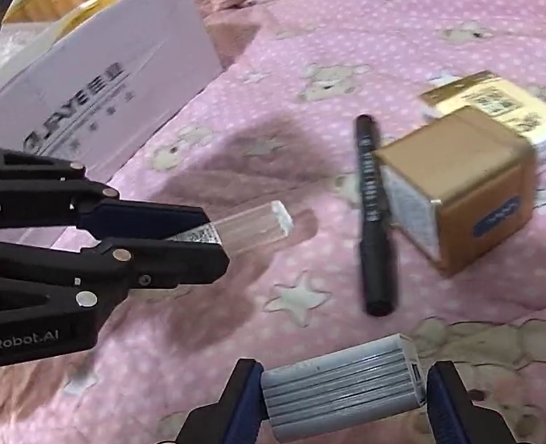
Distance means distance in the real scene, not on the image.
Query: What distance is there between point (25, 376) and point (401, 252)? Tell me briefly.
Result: Straight line: 0.236 m.
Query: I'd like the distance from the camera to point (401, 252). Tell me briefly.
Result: 0.187 m.
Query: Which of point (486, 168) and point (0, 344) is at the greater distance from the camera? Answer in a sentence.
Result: Point (486, 168) is further away.
